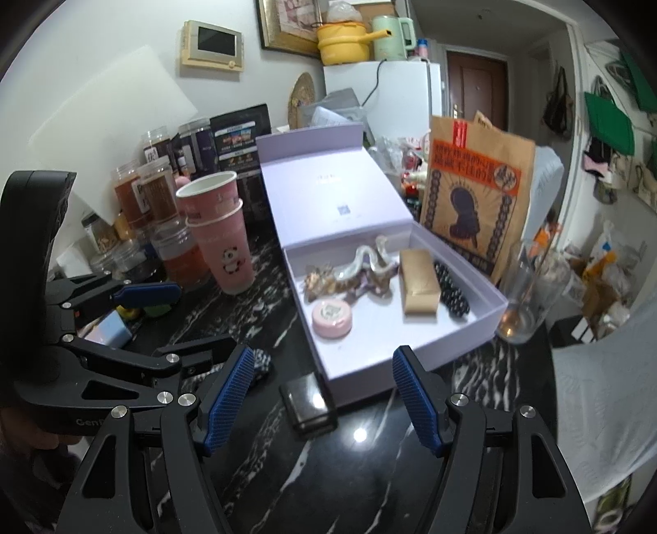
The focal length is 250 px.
As far as I can tell, the point at (357, 230) is 38.1 centimetres from the camera.
The distance from the point at (173, 242) to the point at (357, 230) is 29.1 centimetres.
Between the point at (129, 274) and the point at (223, 74), the distance is 61.6 centimetres.
The actual distance between the point at (161, 120) and the point at (176, 232) is close to 27.8 centimetres.
In camera coordinates, the point at (223, 74) has a depth of 50.9 centimetres.
Relative to the camera, the point at (161, 120) sits at a depth of 36.9 centimetres.
